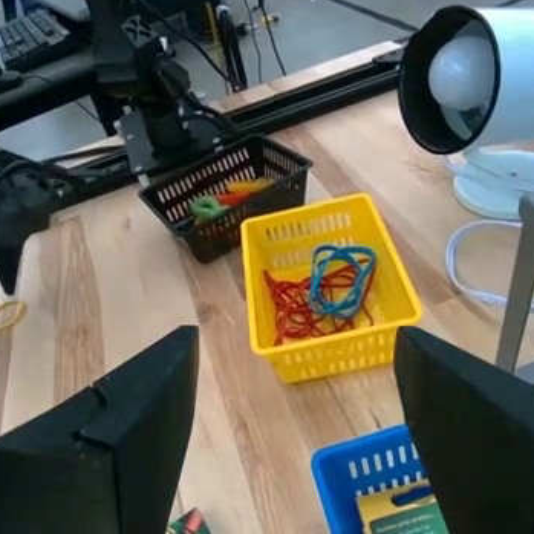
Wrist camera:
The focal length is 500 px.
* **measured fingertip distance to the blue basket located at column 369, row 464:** 19.1 cm
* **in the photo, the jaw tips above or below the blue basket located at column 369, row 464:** above
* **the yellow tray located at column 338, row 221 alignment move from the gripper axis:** right by 6.8 cm, down by 6.7 cm
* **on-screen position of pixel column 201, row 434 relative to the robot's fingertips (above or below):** below
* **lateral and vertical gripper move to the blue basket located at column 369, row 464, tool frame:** right by 5.4 cm, down by 14.2 cm
